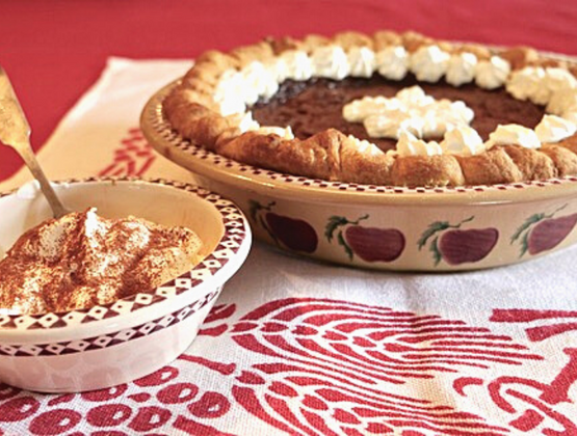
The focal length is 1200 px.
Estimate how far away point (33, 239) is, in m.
0.467
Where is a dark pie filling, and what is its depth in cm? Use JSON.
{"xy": [335, 94], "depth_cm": 64.6}
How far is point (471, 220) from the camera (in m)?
0.491
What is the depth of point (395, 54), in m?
0.680
